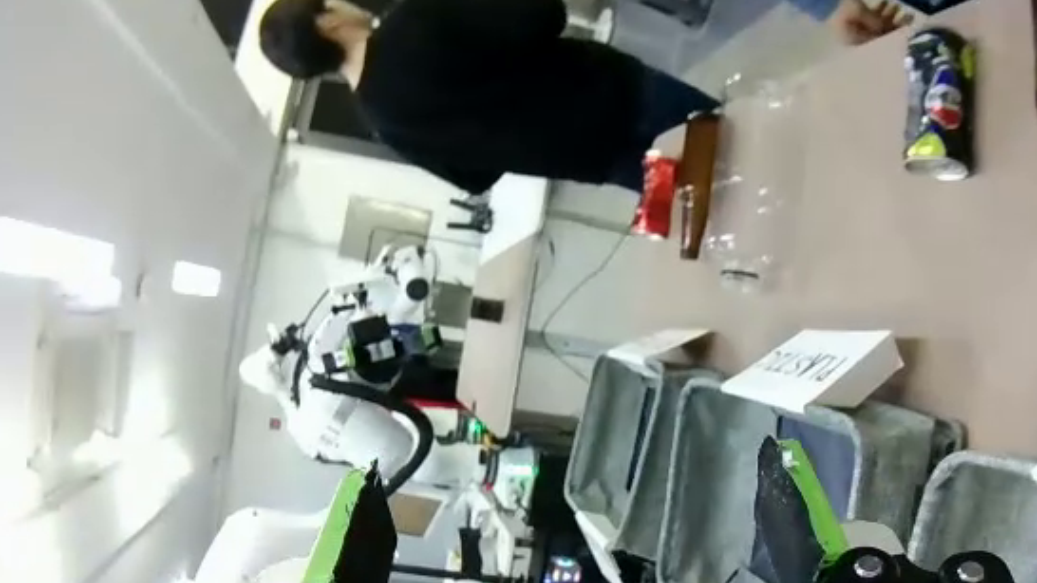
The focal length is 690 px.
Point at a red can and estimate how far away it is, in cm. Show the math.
Position in the image: (658, 194)
Opposite edges: (650, 236), (664, 156)
Apparent size = sqrt((664 - 650)^2 + (236 - 156)^2) = 81 px
Actual size: about 12.5 cm
Distance from the camera = focal length * actual size / apparent size = 690 * 12.5 / 81 = 106.5 cm
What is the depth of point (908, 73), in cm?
46.5
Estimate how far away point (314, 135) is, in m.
5.391
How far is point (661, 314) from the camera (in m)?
0.996
